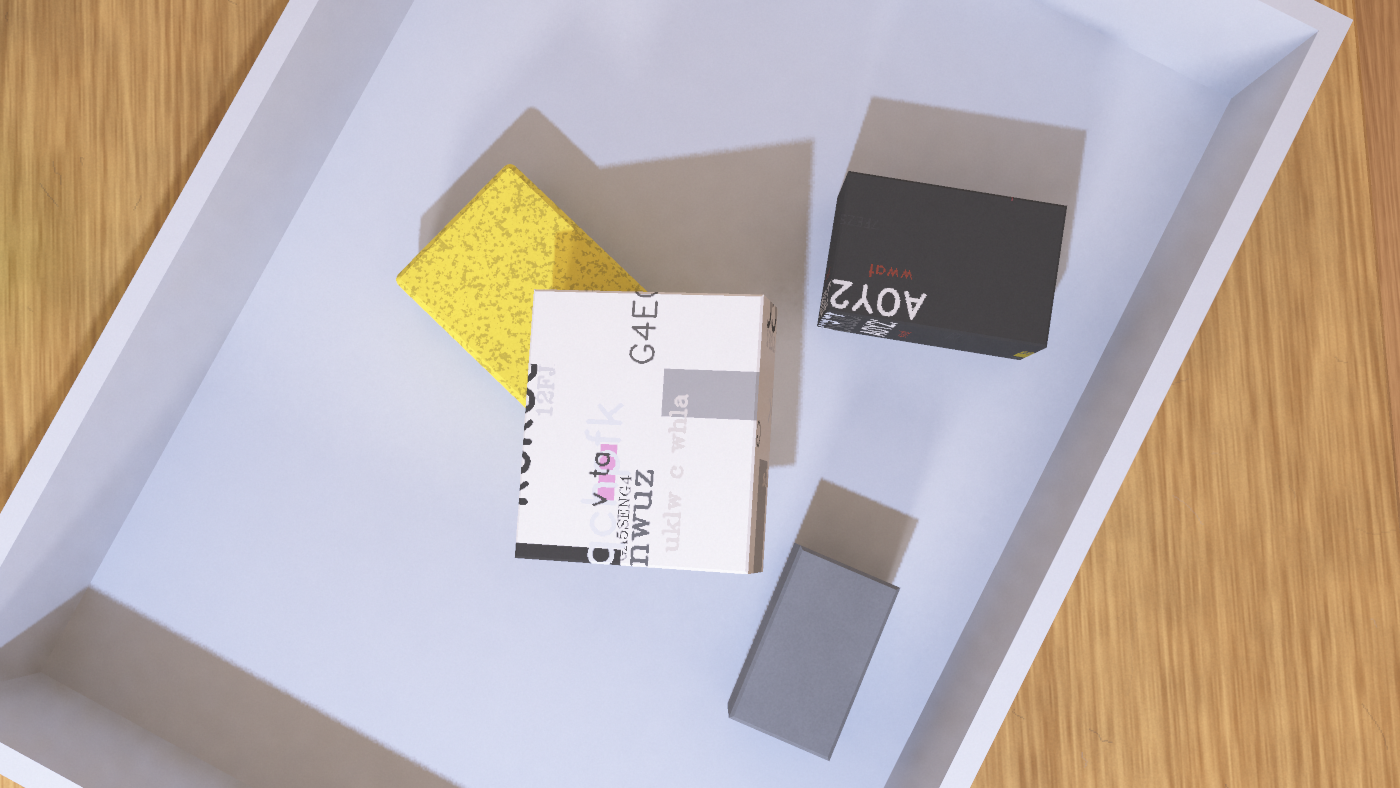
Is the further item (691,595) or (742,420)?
(691,595)

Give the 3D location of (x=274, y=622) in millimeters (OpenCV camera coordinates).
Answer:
(-152, 82, 486)

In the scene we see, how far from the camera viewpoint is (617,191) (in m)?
0.498

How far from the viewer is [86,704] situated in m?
0.477

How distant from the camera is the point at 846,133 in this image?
0.499m

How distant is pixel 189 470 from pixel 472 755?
0.474ft

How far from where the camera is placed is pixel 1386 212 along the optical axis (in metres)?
1.275

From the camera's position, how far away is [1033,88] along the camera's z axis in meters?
0.500

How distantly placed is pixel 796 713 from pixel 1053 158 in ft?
0.723

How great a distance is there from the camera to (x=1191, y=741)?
48.4cm

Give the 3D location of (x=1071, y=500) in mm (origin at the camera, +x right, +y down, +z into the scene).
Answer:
(117, 34, 430)

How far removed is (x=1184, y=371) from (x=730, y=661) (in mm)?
195

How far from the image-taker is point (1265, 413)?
49.3 cm

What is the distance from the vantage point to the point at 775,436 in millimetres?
490

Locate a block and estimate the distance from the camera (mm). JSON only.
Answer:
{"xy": [811, 651], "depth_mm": 450}

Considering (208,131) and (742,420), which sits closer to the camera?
(742,420)

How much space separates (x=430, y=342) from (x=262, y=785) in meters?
0.167

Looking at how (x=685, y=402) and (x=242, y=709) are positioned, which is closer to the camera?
(x=685, y=402)
